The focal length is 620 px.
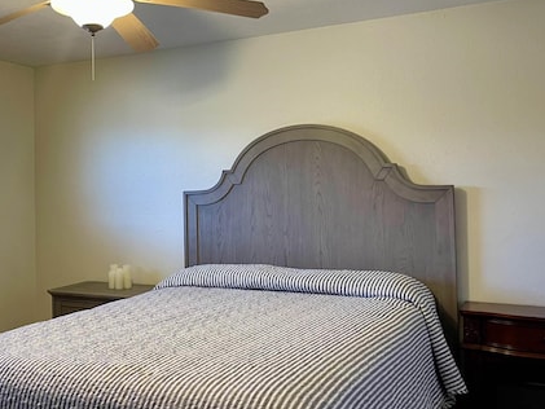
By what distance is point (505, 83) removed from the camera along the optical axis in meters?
3.27

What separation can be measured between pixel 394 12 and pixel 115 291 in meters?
2.34

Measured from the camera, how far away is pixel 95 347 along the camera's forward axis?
6.92ft

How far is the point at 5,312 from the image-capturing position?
4.29 metres

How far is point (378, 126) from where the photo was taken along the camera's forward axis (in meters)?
3.54

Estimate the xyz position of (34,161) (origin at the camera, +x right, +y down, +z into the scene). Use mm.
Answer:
(-1799, -326, 4510)

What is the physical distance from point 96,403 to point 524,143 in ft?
8.15

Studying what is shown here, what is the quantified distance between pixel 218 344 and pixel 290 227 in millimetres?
1564

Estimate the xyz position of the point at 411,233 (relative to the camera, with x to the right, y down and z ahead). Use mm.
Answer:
(734, 153, 3376)

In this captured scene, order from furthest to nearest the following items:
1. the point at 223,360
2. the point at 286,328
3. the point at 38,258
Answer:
the point at 38,258, the point at 286,328, the point at 223,360

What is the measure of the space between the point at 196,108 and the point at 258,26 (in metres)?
0.73

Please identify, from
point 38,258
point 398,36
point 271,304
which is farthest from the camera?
point 38,258

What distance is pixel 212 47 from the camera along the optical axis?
12.9 ft

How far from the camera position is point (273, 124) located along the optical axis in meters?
3.78

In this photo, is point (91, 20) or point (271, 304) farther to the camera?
point (271, 304)

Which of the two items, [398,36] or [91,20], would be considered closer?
[91,20]

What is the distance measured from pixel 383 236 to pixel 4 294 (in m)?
2.69

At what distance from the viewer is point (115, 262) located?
4.28m

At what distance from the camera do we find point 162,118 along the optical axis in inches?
161

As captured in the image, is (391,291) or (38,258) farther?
(38,258)

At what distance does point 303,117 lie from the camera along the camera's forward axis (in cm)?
370

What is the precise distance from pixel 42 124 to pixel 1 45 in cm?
82

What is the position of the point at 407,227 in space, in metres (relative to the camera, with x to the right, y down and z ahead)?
(0.72, 0.12, 3.39)
